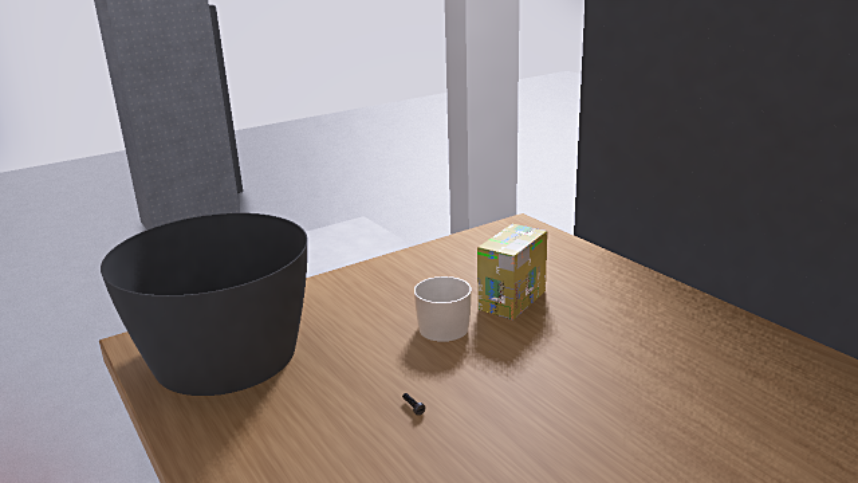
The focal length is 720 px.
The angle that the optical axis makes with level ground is 24°.
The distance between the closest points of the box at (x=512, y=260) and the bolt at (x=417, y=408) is 178 millimetres.
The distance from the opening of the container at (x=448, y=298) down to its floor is 41 millimetres.
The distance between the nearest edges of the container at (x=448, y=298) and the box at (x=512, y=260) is 24 millimetres.
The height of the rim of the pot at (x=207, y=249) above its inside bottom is 116 millimetres.
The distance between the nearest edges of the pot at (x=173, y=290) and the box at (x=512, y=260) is 184 millimetres.
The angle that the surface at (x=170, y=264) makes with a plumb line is 11°.
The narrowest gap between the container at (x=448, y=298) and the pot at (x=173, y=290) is 113 millimetres.
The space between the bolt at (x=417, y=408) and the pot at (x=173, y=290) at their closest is 129 millimetres.
